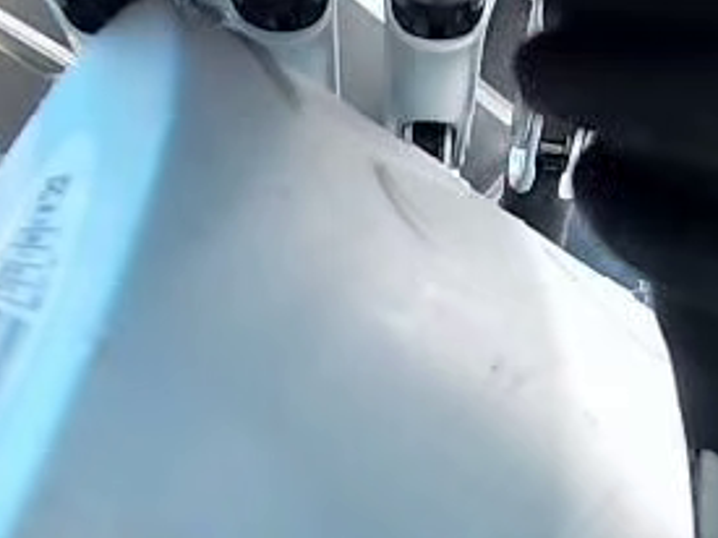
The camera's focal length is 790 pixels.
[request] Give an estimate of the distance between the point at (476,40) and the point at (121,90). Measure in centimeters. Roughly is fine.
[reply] The distance from the point at (476,40) to the point at (121,90) is 8 centimeters.
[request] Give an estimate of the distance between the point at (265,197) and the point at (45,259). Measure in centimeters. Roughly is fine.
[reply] The distance from the point at (265,197) to the point at (45,259) is 2 centimeters.
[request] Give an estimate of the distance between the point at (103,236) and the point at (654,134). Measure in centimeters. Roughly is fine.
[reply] The distance from the point at (103,236) to the point at (654,134) is 5 centimeters.
